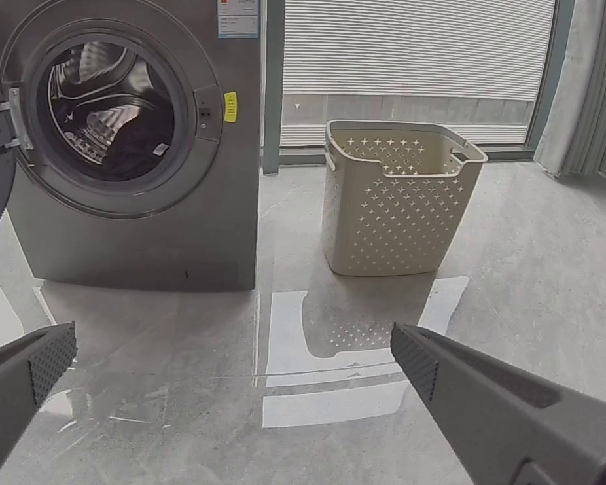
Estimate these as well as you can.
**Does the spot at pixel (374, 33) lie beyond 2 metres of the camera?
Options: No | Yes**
No

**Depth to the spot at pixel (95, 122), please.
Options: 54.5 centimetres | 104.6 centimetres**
54.5 centimetres

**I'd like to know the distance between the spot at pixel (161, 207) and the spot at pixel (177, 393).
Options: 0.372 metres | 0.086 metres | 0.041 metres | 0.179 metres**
0.372 metres

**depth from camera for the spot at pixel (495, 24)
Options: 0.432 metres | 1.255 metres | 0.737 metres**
1.255 metres

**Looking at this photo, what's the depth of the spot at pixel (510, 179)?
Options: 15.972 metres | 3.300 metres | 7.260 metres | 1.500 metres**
1.500 metres

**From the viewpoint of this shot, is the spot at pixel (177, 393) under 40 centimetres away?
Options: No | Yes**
No

